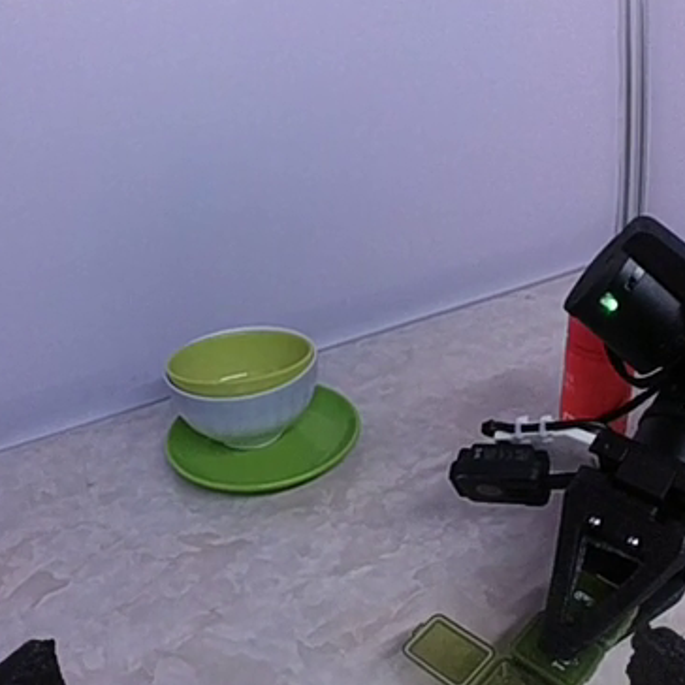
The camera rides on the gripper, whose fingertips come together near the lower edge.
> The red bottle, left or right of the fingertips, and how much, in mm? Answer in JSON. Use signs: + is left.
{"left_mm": -177}
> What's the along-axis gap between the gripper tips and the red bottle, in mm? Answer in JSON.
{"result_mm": 320}
